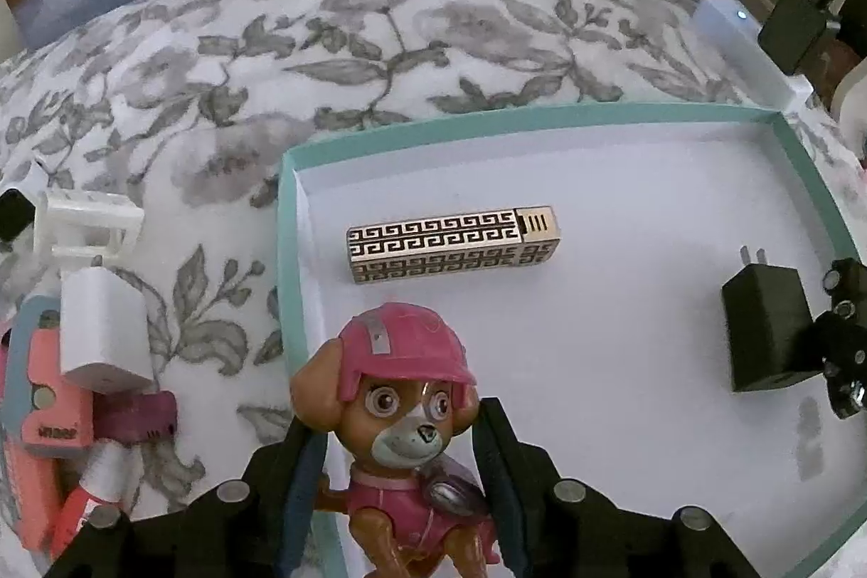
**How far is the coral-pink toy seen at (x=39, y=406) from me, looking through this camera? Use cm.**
approx. 12.6 cm

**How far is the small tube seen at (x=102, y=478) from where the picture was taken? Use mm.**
approx. 135 mm

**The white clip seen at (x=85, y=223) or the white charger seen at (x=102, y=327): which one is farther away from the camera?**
the white clip

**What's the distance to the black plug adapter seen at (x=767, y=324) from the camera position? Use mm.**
approx. 128 mm

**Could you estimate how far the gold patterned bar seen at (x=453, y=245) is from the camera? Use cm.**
approx. 15.5 cm

